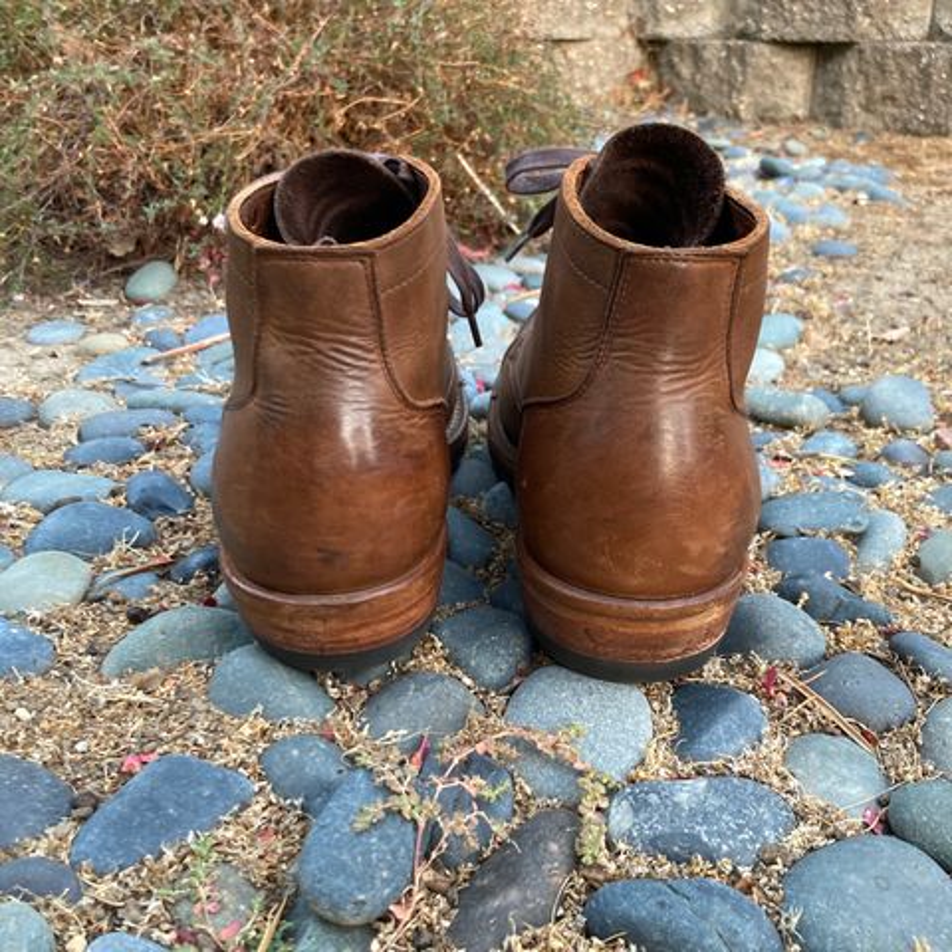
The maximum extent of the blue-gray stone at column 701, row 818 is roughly 56 mm.
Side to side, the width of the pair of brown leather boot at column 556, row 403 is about 169 mm.
